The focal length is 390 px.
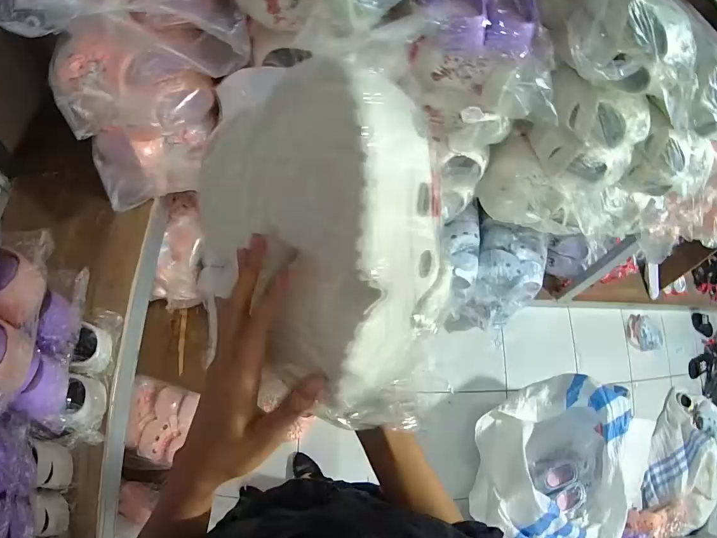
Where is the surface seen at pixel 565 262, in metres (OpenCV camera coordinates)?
(0.852, -0.041, 1.434)

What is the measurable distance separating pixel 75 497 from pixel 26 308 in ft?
1.01

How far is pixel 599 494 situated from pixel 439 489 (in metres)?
1.05

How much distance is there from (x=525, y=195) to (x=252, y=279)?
614mm

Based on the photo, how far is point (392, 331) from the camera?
0.22 meters

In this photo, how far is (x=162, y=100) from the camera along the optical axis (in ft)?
1.49

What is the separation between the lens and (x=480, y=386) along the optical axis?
1.46 metres

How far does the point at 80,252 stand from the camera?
57.9cm

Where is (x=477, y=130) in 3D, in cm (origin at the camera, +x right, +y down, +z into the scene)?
(18.4, -20.4, 54.2)

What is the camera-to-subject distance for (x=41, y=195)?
635 mm

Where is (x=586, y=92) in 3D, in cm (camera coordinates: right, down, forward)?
(34.8, -25.4, 45.9)

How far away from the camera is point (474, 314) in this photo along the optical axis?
1.38 metres

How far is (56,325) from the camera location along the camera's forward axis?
0.40m

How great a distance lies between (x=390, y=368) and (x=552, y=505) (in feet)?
3.19

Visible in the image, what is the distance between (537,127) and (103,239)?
795mm

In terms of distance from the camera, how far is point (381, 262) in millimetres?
192

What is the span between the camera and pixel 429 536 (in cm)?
22.8
